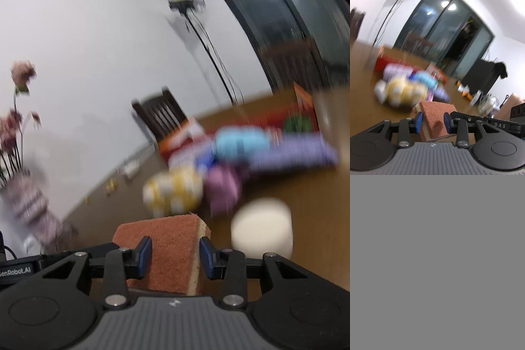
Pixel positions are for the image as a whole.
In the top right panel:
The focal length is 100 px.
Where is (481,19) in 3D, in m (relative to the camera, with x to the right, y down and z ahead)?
(1.205, -1.819, 2.068)

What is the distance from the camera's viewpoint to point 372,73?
0.30 metres

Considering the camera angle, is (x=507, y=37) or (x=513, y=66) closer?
(x=513, y=66)

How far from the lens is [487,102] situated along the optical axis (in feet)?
1.95

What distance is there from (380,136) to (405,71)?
0.29m

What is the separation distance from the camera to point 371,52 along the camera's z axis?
0.46 metres

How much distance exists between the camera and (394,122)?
0.662ft

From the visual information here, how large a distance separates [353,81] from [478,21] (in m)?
3.06

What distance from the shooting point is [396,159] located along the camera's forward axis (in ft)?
0.14

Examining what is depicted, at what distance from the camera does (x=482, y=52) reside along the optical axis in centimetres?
275.4

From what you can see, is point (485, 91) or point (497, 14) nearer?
point (485, 91)

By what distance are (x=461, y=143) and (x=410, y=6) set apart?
2169mm

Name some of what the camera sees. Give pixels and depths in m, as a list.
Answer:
- wooden table [350, 97]: 0.171 m
- yellow spotted plush [406, 92]: 0.228 m

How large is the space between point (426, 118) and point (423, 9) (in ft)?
7.47

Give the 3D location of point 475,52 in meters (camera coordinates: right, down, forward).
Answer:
(1.124, -1.034, 2.683)

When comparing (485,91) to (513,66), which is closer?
(485,91)

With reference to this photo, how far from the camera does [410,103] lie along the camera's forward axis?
242 mm

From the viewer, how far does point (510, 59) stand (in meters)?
2.34
